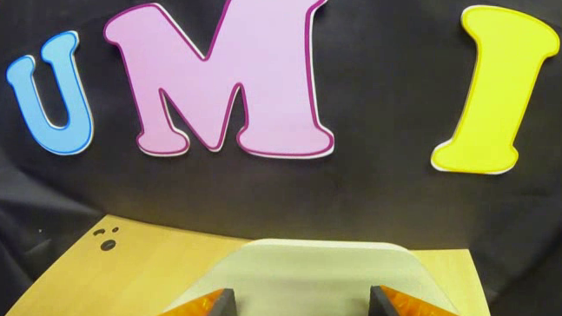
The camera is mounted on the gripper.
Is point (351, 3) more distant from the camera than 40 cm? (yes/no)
no
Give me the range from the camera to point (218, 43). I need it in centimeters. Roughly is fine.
34
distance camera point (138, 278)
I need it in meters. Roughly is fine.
0.56
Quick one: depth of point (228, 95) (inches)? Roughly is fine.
15
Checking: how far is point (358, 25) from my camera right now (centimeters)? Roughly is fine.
29
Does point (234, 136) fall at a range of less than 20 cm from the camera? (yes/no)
no
